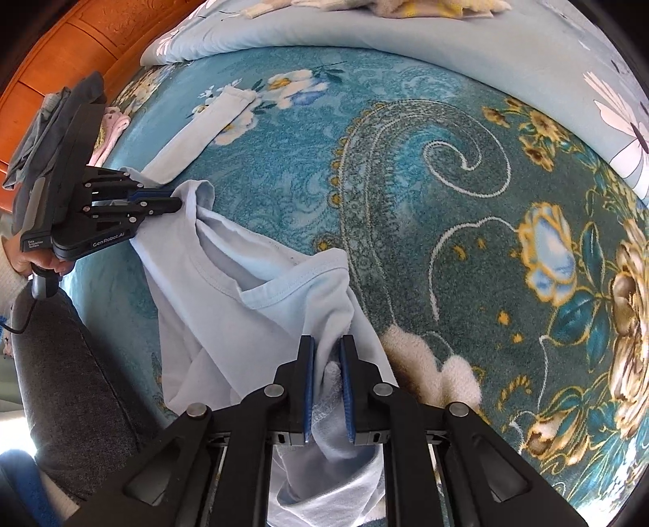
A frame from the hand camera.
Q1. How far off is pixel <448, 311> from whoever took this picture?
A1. That's 15.3cm.

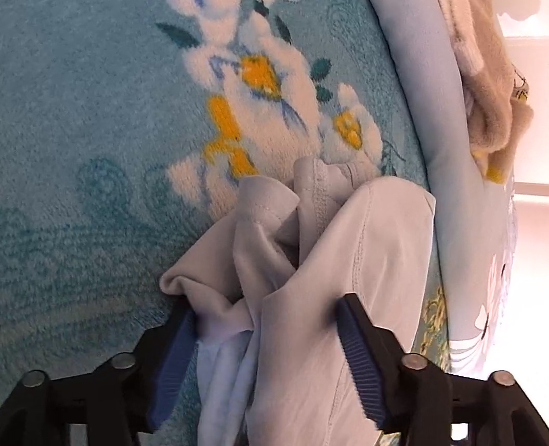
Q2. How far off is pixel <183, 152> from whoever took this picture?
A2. That's 11.7cm.

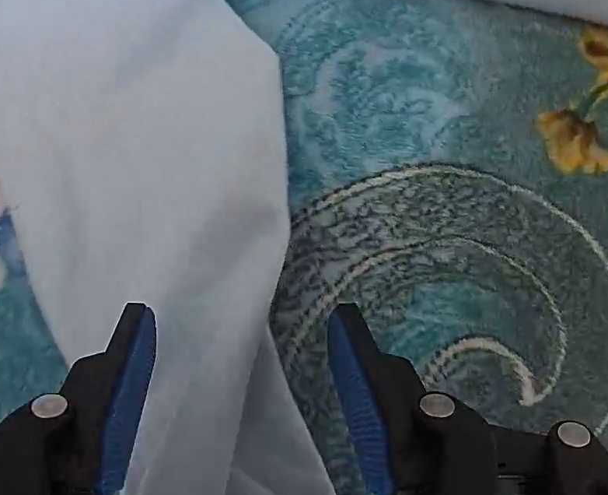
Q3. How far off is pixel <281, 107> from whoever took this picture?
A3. That's 15.6cm.

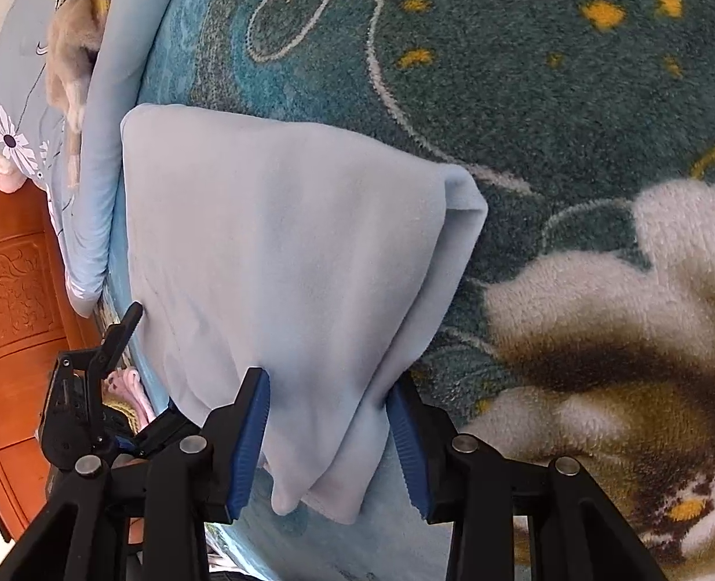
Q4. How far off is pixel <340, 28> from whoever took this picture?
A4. That's 10.2cm.

